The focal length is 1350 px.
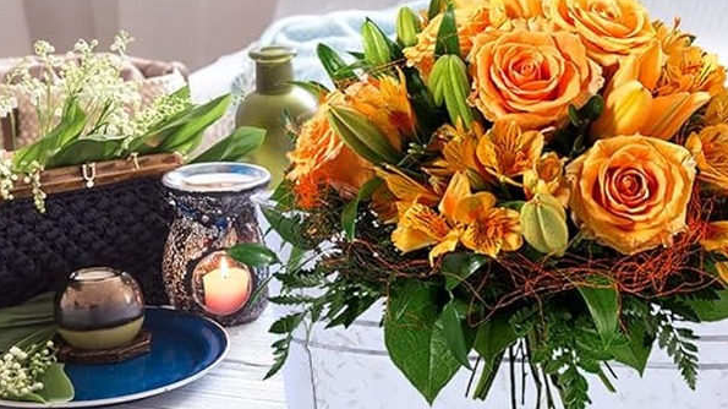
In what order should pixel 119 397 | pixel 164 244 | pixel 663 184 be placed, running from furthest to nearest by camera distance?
pixel 164 244, pixel 119 397, pixel 663 184

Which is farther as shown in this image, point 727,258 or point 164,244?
point 164,244

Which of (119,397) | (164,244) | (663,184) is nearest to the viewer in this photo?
(663,184)

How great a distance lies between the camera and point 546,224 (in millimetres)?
777

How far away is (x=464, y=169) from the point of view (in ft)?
2.68

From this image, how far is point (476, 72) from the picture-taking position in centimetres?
81

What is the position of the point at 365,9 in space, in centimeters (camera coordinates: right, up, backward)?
(0, 40, -279)

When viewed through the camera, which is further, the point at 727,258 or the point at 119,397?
the point at 119,397

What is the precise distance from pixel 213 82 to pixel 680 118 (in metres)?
1.71

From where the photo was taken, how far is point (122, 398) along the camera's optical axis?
3.46ft

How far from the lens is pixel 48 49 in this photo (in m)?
1.25

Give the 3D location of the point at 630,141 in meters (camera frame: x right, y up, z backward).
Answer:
(0.15, 0.04, -0.77)

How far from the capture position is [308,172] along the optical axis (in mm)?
878

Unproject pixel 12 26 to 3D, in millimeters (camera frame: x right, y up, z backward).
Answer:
(-909, 461, -3522)

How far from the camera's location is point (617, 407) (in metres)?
0.90

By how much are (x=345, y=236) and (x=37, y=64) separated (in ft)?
4.55

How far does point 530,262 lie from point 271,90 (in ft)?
2.06

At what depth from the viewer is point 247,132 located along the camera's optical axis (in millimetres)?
1315

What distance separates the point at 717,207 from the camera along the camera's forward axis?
85 centimetres

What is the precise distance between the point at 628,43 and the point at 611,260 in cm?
13

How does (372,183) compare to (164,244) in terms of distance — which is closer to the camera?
(372,183)

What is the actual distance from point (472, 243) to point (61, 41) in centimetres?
301

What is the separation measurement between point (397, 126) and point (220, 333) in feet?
1.24
